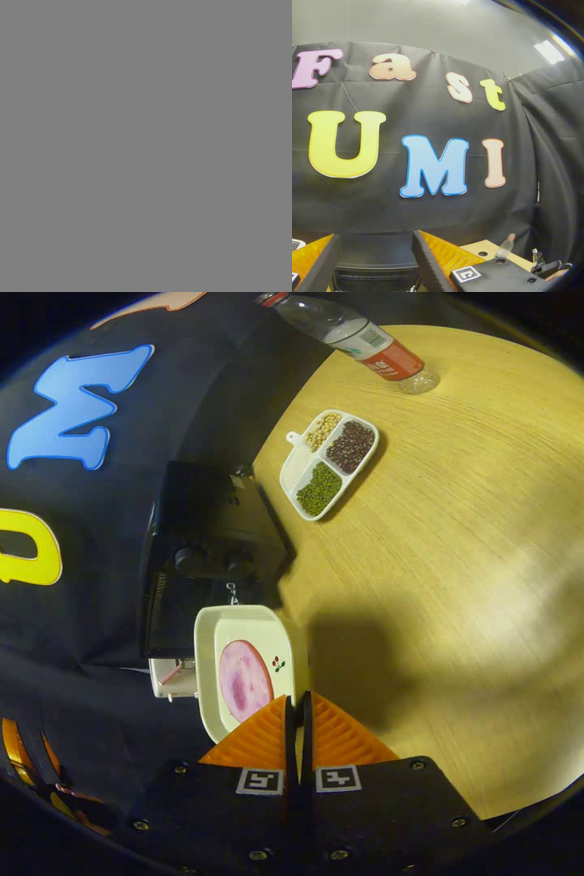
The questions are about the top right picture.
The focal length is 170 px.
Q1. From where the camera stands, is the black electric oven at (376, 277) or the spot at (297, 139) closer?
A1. the black electric oven at (376, 277)

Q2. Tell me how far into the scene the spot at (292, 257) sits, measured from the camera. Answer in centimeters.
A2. approx. 5.0 centimeters

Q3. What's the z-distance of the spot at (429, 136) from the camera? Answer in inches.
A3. approx. 31.4 inches

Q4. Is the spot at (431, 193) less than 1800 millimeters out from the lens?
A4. yep

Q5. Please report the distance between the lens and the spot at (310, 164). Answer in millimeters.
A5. approx. 512 millimeters

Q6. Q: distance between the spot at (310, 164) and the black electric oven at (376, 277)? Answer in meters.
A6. approx. 0.587 meters

